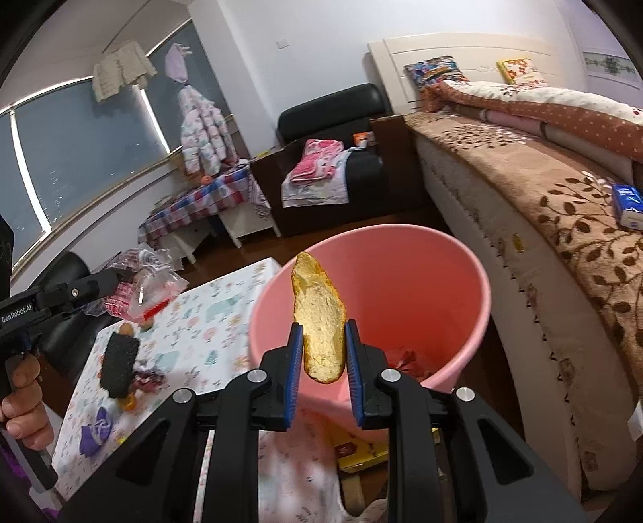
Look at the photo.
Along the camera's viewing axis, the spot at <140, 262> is 14.8 centimetres out.
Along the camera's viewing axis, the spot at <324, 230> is 150.4 centimetres out.
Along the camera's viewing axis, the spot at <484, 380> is 47.4 centimetres out.
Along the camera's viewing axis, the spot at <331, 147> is 138.8 centimetres out.
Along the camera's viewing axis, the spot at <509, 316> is 43.4 centimetres out.
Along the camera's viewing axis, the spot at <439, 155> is 77.5 centimetres out.
